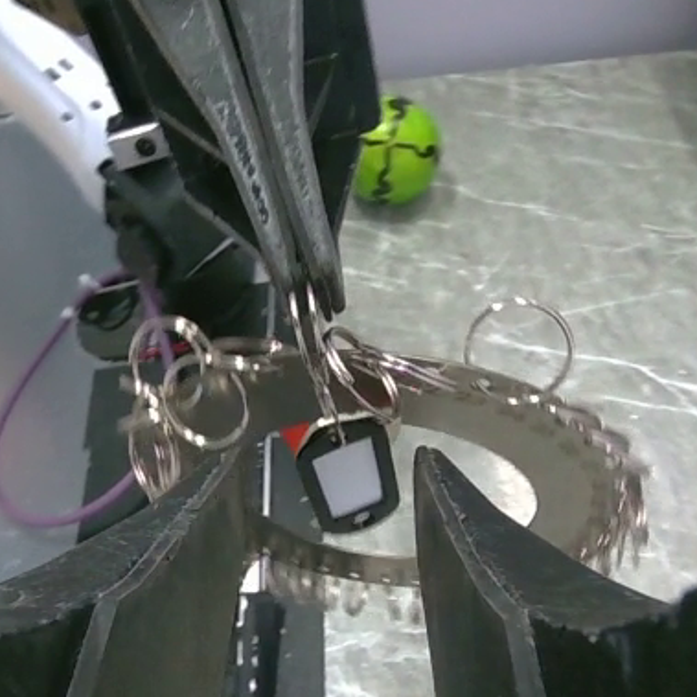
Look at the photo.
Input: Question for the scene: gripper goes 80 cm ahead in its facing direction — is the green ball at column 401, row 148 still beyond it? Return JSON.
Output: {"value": false}
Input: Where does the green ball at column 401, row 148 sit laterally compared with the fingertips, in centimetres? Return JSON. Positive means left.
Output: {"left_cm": -3.9}
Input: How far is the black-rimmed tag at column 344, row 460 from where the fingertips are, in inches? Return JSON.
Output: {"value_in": 0.3}
